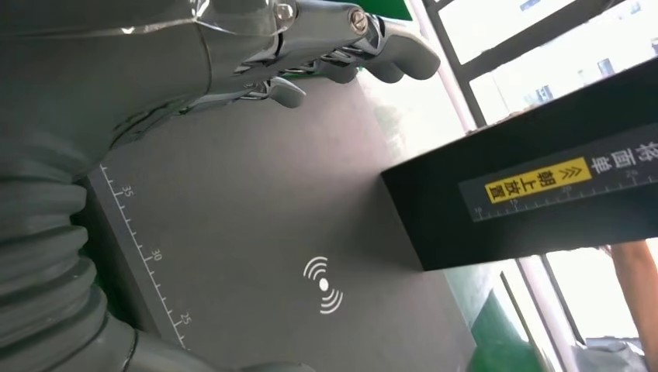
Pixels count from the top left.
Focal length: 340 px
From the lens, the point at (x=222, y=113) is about 11.6 inches away.
